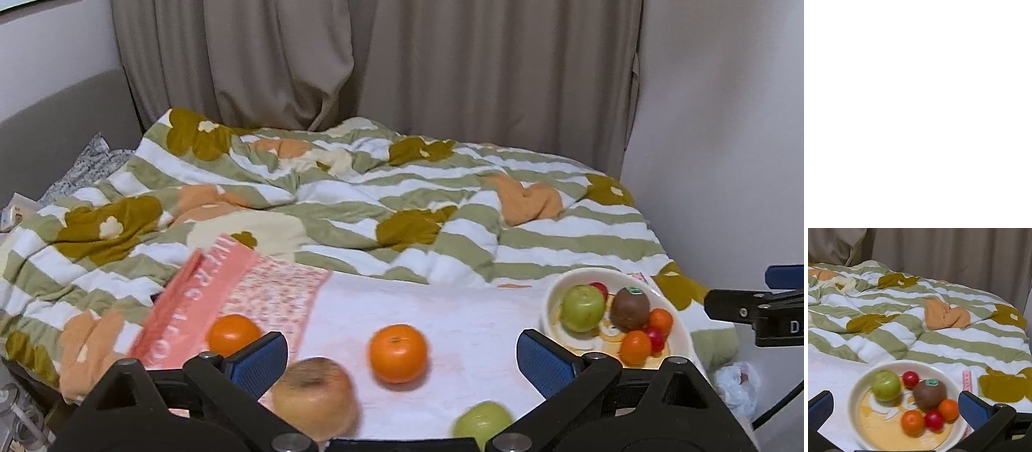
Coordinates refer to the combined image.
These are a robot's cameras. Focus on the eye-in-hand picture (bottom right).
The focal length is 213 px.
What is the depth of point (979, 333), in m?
0.845
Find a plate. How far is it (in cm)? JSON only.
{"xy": [860, 387], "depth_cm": 36.6}
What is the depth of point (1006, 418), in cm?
7.6
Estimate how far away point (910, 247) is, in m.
1.338
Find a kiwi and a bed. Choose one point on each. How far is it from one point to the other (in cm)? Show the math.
Kiwi: at (929, 393), depth ≈ 33.7 cm
Bed: at (891, 328), depth ≈ 78.2 cm
Offset across the image ≈ 15.4 cm
Depth offset = 78.2 − 33.7 = 44.5 cm
Distance = √(offset across the image² + depth offset²) = √(15.4² + 44.5²) = 47.1 cm
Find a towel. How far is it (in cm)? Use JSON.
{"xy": [823, 367], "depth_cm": 42.9}
